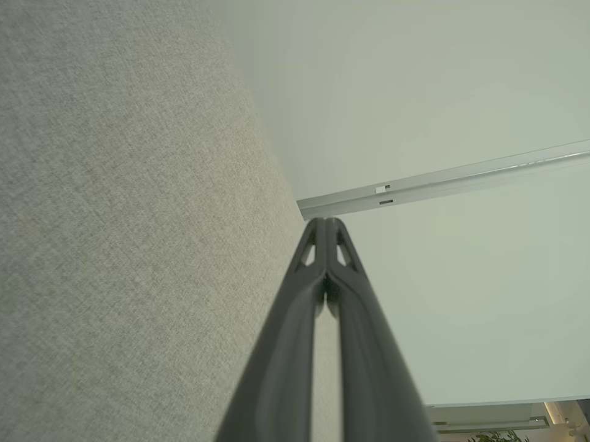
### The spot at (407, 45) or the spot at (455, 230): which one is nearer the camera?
The spot at (407, 45).

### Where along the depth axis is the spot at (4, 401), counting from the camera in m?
Approx. 0.115m.

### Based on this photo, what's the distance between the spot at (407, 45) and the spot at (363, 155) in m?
Approx. 0.244m.

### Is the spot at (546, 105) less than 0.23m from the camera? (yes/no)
No.

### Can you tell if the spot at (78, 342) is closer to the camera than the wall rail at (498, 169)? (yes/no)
Yes.

